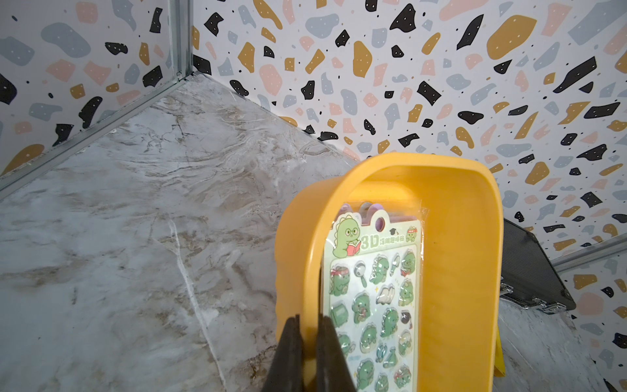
Tell me how far into the scene the green dinosaur sheet at <373, 288> sits, measured from the camera. Give it in inches.
The camera is 6.0 in from the green dinosaur sheet at <373, 288>.
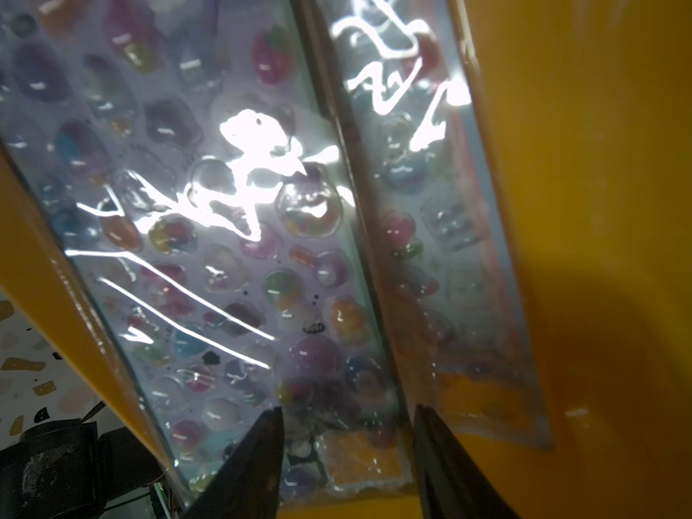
Tell me how far into the scene the point at <142, 268> sits, measured from the camera. Give it in inches.
The camera is 3.8 in from the point at <142, 268>.
